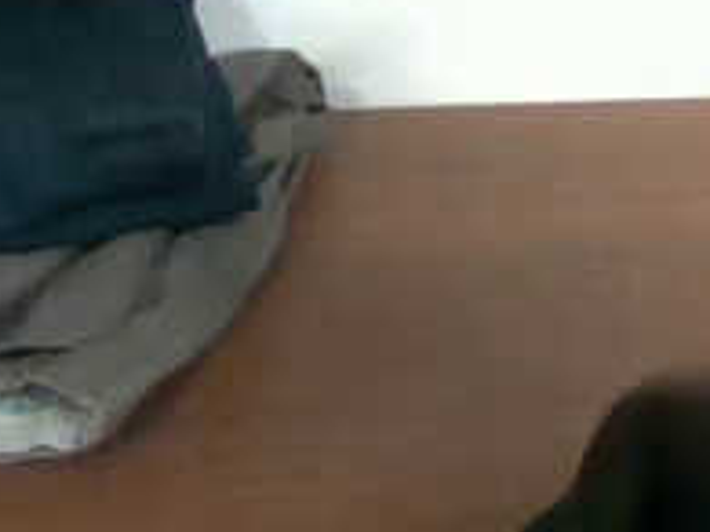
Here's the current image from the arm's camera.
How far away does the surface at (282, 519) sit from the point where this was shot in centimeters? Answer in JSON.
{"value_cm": 36.1}
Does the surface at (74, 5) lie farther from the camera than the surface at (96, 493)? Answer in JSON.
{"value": true}
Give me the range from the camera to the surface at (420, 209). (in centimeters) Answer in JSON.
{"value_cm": 52.3}
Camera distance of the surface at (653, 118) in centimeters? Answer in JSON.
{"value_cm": 59.3}
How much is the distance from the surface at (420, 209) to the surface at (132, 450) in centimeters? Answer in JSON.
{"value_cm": 18.2}
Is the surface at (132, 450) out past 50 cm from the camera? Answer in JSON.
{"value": false}
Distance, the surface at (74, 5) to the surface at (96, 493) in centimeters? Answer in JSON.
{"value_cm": 23.0}
